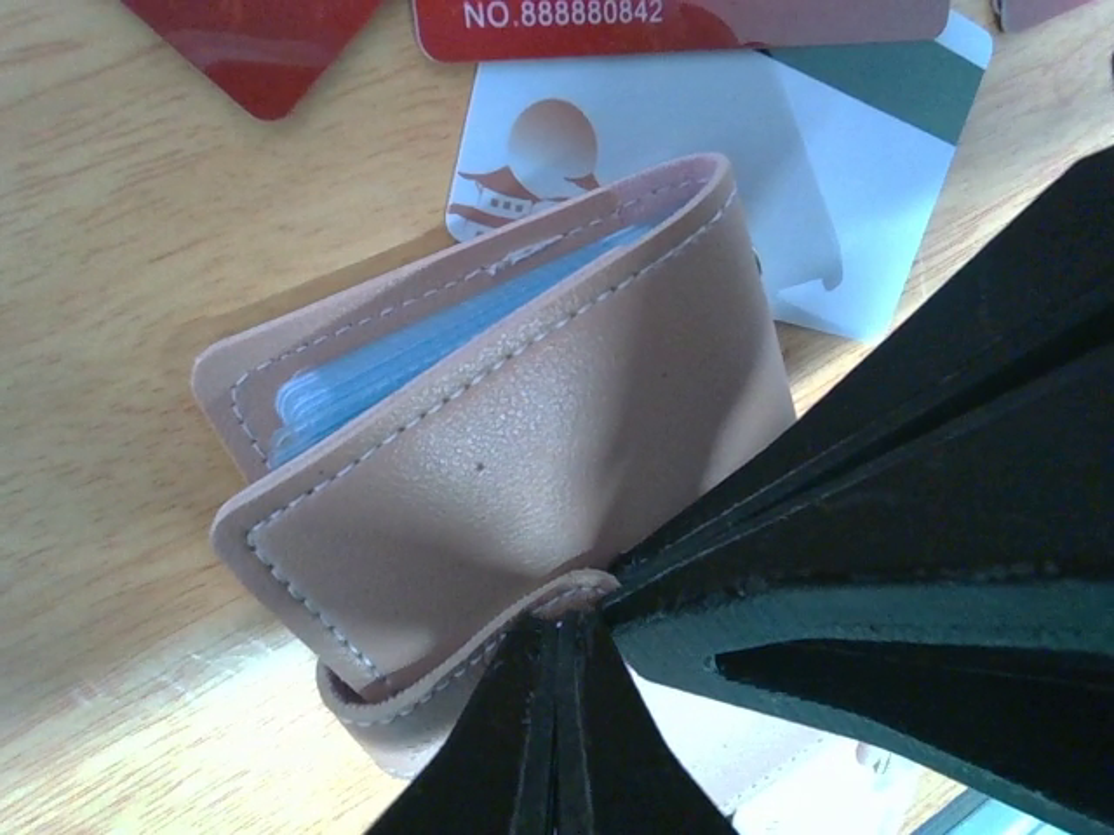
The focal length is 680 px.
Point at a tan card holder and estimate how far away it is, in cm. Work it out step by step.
Location: (524, 453)
Endpoints: (246, 587), (784, 367)
Apparent span = √((784 − 246)² + (587 − 367)²) = 581 px
Physical span ≈ 7.2 cm
Depth = focal length × physical span / apparent span = 680 × 7.2 / 581 = 8.4 cm
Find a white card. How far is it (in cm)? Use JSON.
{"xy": [836, 157], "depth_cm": 9.9}
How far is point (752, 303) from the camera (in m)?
0.09
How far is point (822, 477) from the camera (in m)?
0.07
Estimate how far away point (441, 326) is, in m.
0.08
